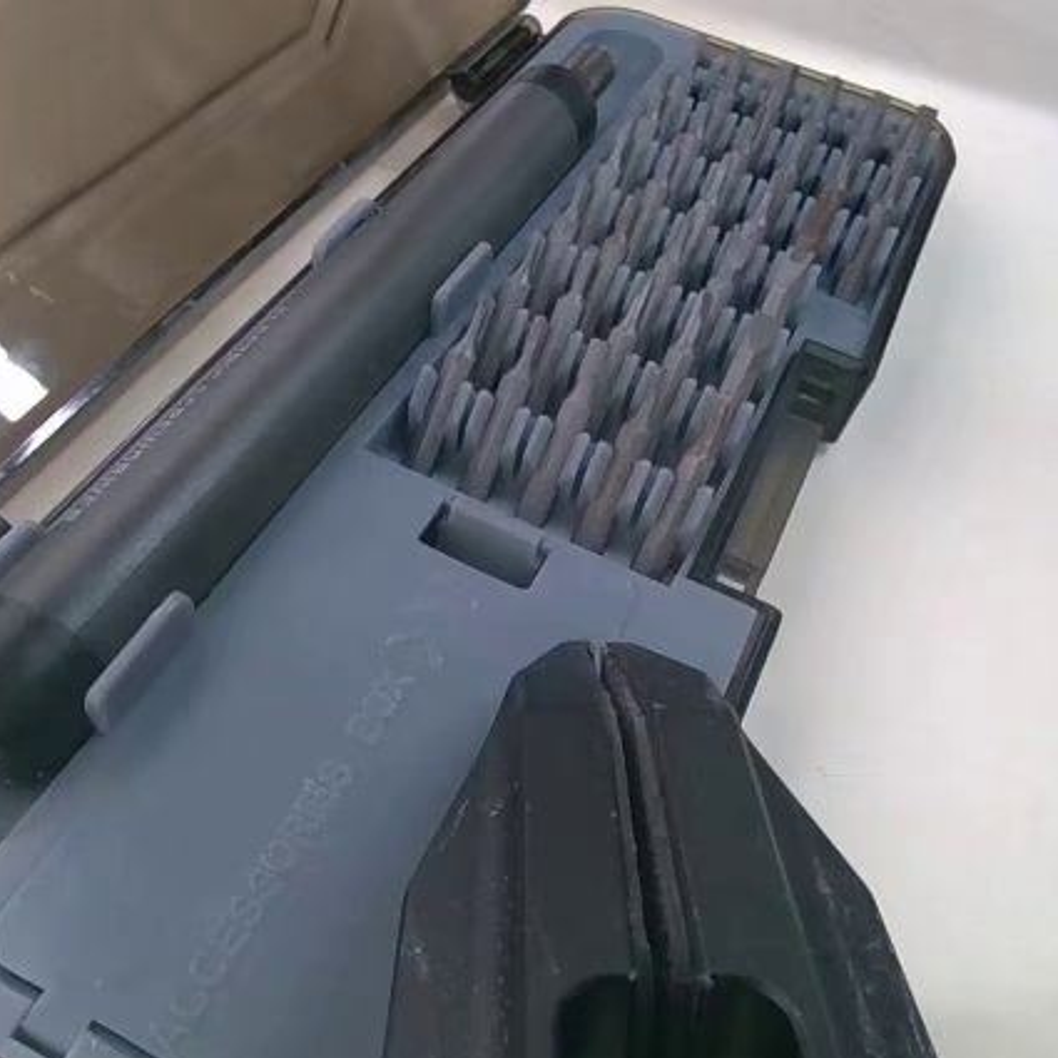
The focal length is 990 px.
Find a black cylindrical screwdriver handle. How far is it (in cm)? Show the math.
Pixel: (260, 424)
Edges: (222, 358), (328, 449)
Apparent size = √((328 - 222)² + (449 - 358)²) = 140 px
Real size ≈ 1.6 cm
Distance = focal length · real size / apparent size = 990 · 1.6 / 140 = 11.3 cm
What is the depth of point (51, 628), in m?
0.092
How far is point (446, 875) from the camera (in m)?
0.065
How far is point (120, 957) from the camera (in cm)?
8.5
